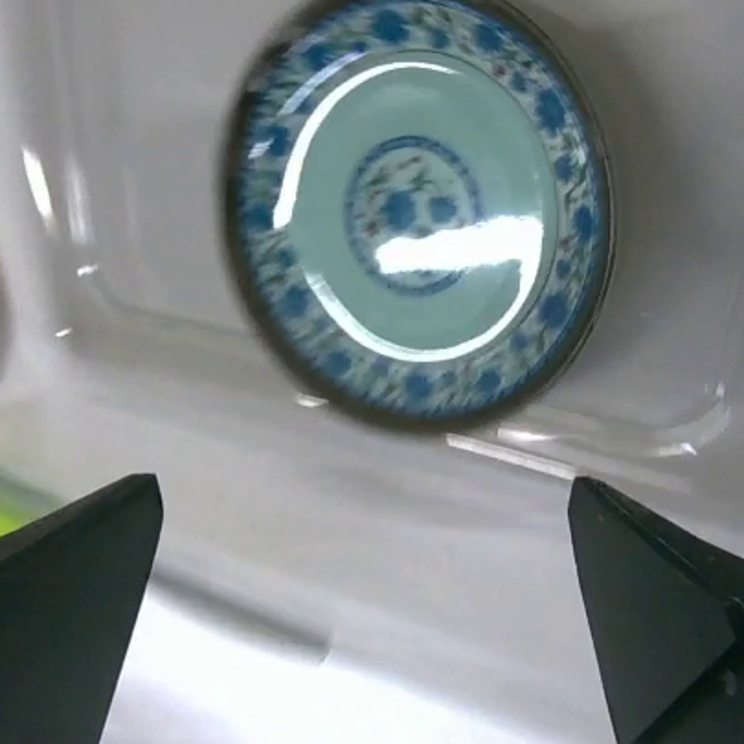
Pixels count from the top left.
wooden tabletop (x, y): No wooden tabletop visible
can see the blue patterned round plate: True
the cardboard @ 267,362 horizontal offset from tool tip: Can't see any cardboard
